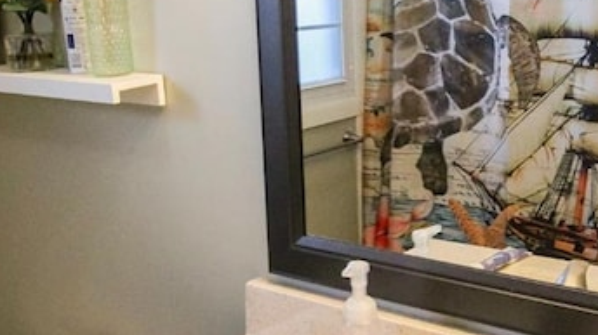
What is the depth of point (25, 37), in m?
1.545
